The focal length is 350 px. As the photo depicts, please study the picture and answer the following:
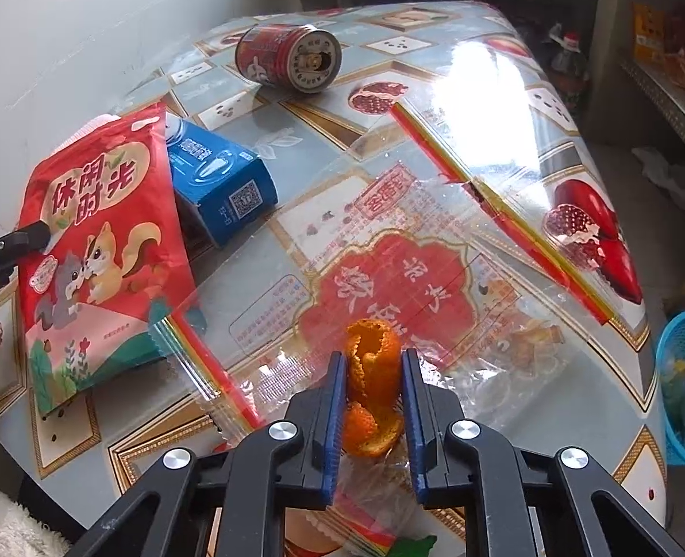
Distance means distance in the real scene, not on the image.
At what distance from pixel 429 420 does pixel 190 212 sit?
0.16m

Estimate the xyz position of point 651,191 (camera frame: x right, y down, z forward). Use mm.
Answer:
(889, -259, 711)

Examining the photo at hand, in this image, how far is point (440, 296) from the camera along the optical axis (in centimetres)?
14.8

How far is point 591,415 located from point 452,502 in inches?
3.27

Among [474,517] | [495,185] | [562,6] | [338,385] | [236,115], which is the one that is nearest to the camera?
[474,517]

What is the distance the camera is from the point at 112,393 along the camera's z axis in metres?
0.15

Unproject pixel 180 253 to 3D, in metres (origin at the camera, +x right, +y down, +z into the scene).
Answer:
(-0.079, -0.012, 0.160)

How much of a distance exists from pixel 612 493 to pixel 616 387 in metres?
0.08

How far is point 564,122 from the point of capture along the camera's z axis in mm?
216

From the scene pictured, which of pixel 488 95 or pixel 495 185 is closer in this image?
pixel 495 185

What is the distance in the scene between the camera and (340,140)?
23.4cm

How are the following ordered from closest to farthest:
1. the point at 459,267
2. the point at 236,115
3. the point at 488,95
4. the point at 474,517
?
the point at 474,517 → the point at 459,267 → the point at 488,95 → the point at 236,115

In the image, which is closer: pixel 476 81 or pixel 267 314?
pixel 267 314

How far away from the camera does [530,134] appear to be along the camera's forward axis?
20.4cm

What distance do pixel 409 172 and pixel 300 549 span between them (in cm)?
20.0

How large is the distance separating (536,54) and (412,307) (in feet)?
3.67

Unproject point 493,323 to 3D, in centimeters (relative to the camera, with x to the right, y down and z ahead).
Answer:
(6.2, 1.9, 13.6)

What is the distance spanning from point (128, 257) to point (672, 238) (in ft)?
3.51

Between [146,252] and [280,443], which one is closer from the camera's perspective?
[280,443]

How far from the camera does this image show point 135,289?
151 millimetres

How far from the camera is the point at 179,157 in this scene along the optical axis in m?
0.20

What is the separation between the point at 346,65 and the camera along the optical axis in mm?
318

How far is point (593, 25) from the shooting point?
63.6 centimetres
